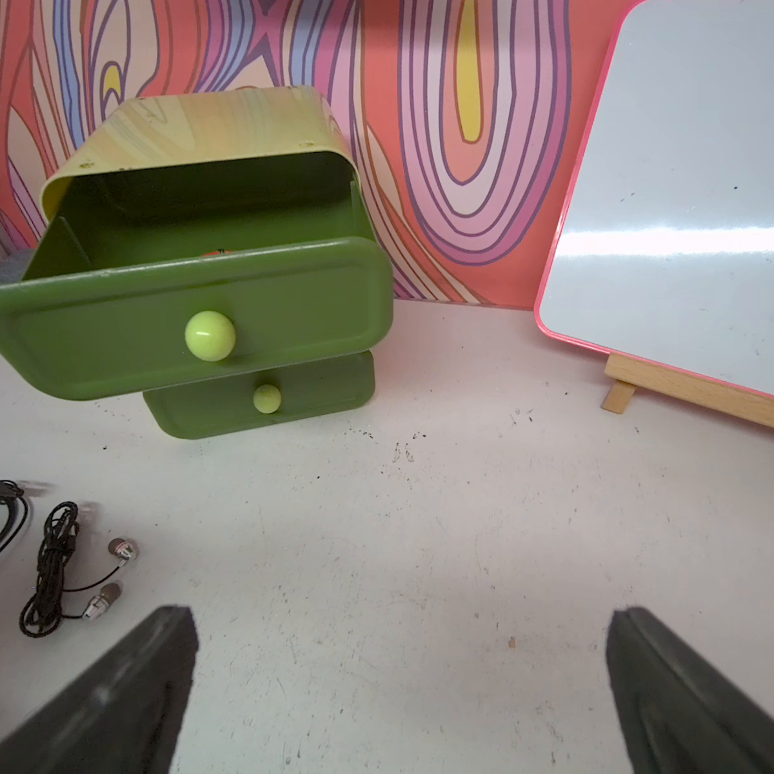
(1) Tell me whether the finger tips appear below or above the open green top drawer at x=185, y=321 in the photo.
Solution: Below
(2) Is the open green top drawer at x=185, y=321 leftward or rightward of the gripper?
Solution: Left
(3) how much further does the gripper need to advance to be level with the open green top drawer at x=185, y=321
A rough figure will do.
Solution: 16 centimetres
